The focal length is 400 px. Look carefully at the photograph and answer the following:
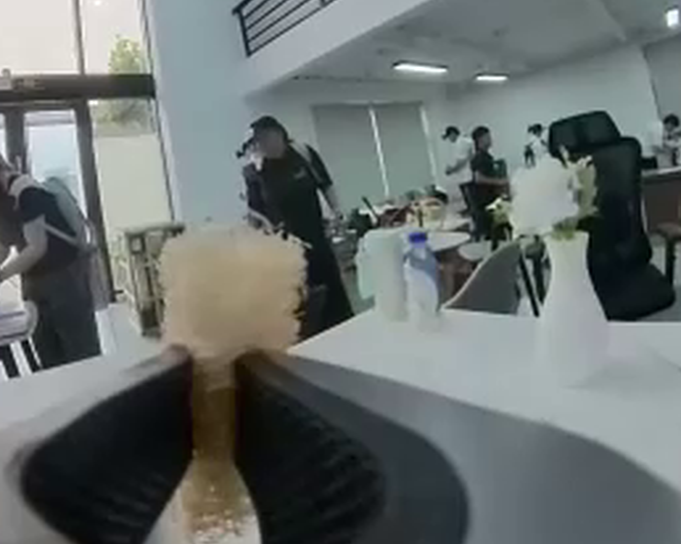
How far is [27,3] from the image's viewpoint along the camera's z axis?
2.973m

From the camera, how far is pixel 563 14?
4.192 metres

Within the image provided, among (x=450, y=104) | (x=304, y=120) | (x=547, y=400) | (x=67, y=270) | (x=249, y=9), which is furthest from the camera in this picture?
(x=450, y=104)

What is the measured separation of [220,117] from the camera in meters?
4.849

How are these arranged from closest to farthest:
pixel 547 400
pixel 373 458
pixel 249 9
pixel 373 458, pixel 547 400, pixel 249 9

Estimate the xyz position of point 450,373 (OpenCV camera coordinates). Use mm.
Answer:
(179, 167, 691)

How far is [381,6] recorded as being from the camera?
3.559 meters

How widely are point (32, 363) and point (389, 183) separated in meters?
6.185

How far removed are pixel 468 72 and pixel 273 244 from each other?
709.5 centimetres

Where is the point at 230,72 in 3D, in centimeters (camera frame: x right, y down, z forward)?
(-144.0, -275.5, 491.1)

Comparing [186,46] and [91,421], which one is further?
[186,46]

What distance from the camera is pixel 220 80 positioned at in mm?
4807

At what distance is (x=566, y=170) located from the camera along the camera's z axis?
21.53 inches

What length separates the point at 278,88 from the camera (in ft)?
18.038

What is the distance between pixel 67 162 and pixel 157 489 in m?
4.874

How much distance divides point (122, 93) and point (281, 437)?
5.187 metres

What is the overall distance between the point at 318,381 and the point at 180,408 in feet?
0.131

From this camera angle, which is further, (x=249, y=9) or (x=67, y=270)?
(x=249, y=9)

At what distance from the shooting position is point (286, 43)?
454.6cm

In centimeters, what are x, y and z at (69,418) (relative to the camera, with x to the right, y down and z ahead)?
(-5.0, 3.2, 6.8)

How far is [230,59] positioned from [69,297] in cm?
442.9

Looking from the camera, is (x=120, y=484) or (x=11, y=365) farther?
(x=11, y=365)

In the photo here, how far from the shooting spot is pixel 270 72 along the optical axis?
487.9cm
